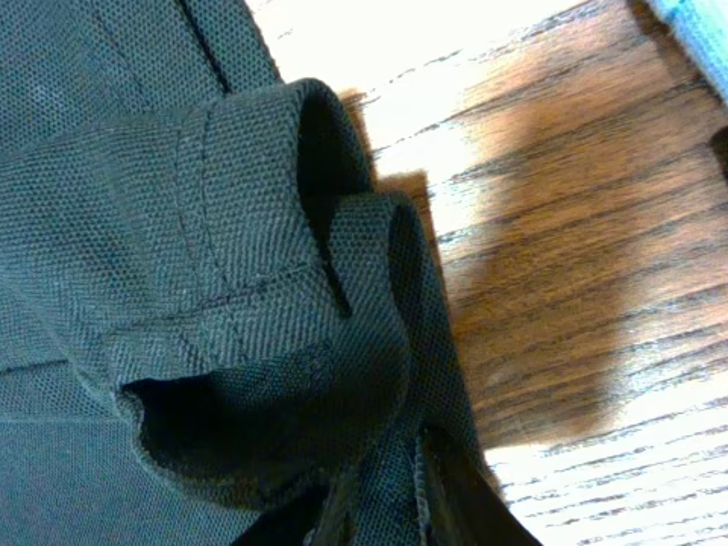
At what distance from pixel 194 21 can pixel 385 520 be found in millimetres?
94

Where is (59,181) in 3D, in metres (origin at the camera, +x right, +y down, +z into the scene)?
(-0.049, -0.015, 0.080)

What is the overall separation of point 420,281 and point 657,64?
4.8cm

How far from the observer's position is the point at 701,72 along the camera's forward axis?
0.06 meters

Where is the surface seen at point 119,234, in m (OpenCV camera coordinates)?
(-0.038, -0.006, 0.077)

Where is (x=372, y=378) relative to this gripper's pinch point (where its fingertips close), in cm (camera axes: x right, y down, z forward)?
(-0.3, -1.7, -1.3)

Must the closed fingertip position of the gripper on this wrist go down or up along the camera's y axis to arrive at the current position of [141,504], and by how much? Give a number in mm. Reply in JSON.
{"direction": "down", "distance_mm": 18}

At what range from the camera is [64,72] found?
87 mm

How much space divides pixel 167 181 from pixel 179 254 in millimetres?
11

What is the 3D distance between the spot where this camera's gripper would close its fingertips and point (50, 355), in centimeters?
7.0

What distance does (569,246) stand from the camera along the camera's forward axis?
0.263 feet

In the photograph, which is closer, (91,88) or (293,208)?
(293,208)

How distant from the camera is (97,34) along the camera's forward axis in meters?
0.08

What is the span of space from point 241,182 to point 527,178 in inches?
1.75

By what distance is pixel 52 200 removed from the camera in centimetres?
8.1

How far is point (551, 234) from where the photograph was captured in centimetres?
8.0

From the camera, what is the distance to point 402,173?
8.3 centimetres

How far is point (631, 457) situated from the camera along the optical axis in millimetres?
89

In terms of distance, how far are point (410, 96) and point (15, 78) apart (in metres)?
0.07

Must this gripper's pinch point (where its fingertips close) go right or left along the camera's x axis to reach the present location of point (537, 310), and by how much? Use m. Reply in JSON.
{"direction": "right", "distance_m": 0.026}

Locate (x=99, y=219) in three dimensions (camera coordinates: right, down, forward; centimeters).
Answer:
(-4.1, -0.8, 7.8)

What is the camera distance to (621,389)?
0.09 metres

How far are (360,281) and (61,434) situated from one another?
0.09m
